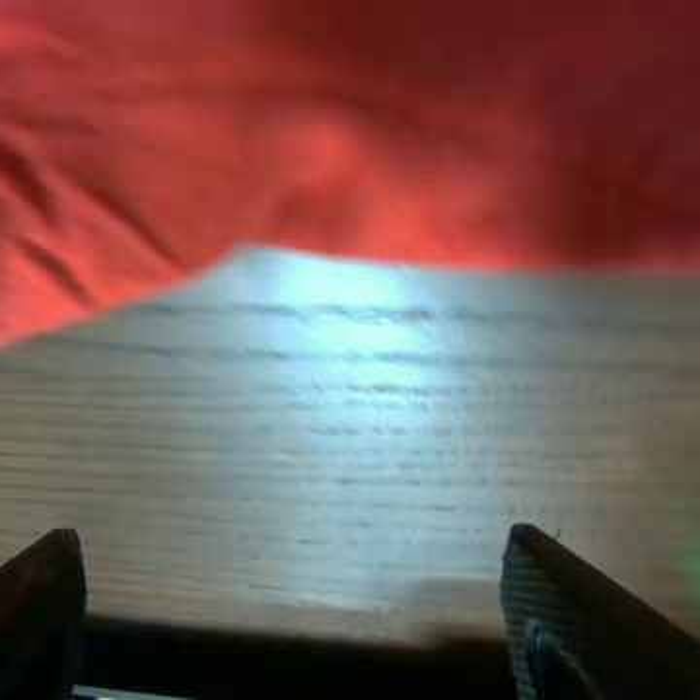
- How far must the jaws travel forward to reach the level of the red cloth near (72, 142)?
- 4 cm.
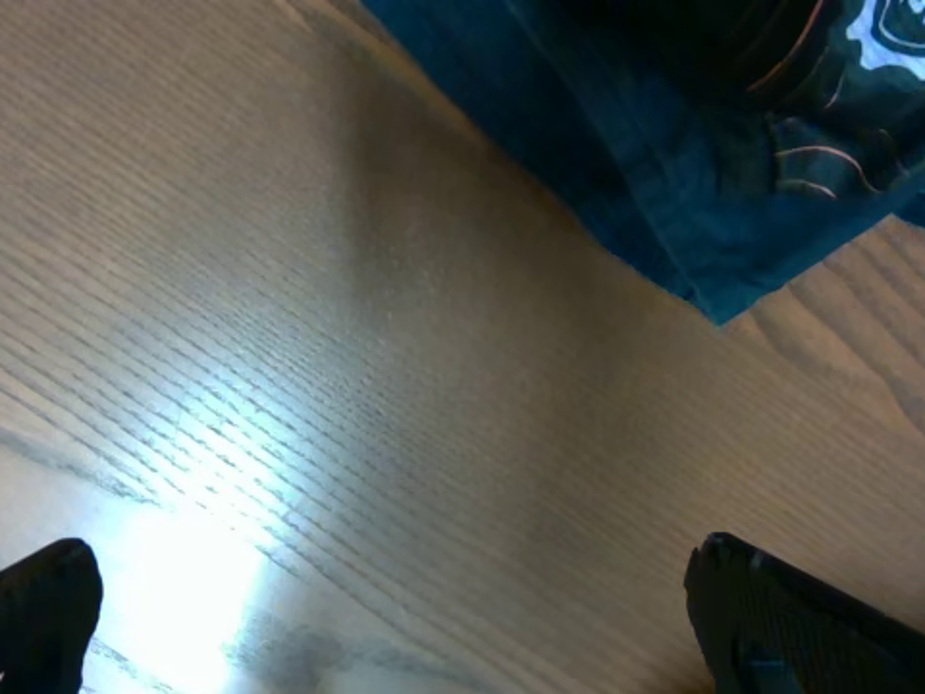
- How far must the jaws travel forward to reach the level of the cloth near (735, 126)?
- 14 cm.
